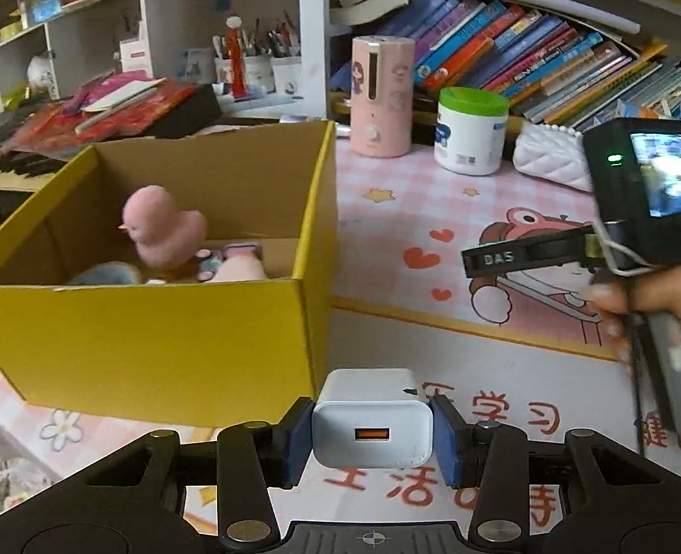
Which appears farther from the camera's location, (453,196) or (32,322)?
(453,196)

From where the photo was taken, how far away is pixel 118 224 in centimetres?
39.9

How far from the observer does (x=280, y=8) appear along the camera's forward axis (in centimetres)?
82.9

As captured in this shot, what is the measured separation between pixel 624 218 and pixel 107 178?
420mm

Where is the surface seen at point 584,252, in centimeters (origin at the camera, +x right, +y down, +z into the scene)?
(14.0, -1.6, 21.8)

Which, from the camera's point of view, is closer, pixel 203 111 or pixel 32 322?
pixel 32 322

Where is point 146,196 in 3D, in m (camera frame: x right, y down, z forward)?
(-0.160, -0.067, 0.323)

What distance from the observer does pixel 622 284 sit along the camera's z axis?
21.1 centimetres

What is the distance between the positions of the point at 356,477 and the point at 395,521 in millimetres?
34

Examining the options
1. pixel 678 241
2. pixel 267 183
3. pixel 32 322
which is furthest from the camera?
pixel 267 183

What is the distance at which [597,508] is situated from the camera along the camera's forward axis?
0.181 feet

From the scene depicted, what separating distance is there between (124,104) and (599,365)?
78.2 centimetres

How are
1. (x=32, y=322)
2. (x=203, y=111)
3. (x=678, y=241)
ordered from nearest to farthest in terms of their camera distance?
(x=678, y=241)
(x=32, y=322)
(x=203, y=111)

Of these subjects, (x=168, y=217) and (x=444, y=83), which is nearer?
(x=168, y=217)

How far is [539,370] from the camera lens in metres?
0.276

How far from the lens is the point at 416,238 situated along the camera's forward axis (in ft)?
1.343

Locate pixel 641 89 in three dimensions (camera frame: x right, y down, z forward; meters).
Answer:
(0.453, -0.300, 0.491)

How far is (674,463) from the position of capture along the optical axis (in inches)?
7.93

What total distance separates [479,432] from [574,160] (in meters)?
0.490

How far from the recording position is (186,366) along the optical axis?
0.685 ft

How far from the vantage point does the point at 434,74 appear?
620mm

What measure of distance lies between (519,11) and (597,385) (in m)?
0.550

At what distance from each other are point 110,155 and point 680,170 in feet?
1.435
